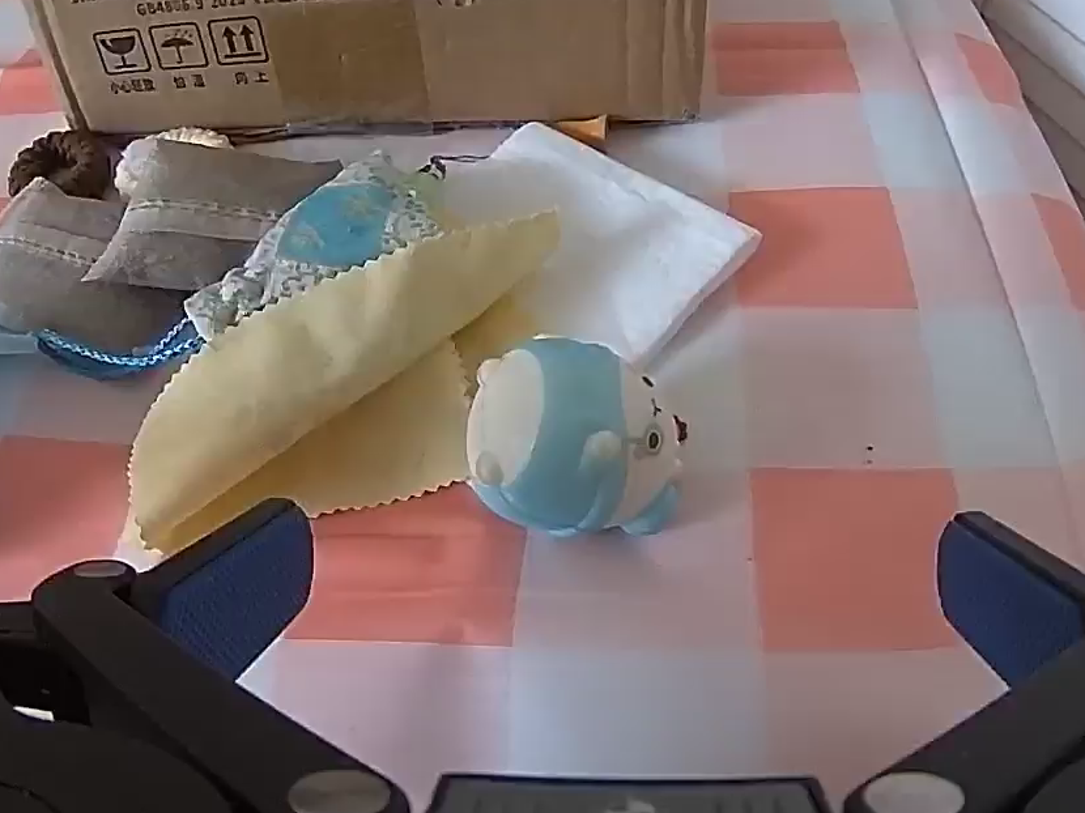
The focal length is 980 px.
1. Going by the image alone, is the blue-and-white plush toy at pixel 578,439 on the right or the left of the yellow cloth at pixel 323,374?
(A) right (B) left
A
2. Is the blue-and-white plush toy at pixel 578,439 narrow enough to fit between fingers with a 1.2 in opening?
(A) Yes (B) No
B
